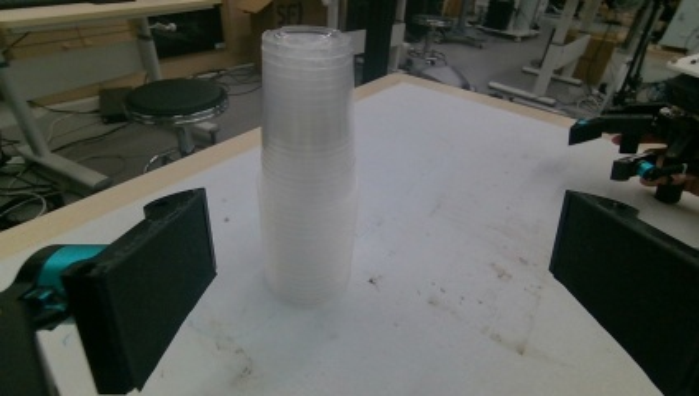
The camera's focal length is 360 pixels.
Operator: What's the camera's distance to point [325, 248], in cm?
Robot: I'd say 24.5 cm.
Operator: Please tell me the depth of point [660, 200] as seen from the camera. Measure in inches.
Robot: That's 17.2 in.
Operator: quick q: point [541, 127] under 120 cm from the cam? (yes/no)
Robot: yes
